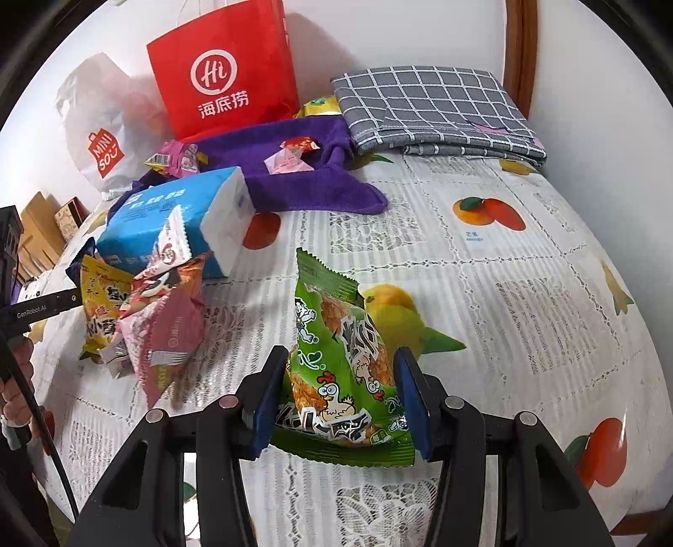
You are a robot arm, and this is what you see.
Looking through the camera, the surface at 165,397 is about 13.3cm away.
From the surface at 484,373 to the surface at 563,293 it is 11.0cm.
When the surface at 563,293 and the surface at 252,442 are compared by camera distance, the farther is the surface at 563,293.
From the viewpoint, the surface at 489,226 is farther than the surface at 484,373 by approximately 7.8cm.
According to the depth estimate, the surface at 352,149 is 26.1cm from the camera.
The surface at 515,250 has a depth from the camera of 19.0cm.
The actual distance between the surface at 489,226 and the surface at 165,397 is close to 29.7cm.
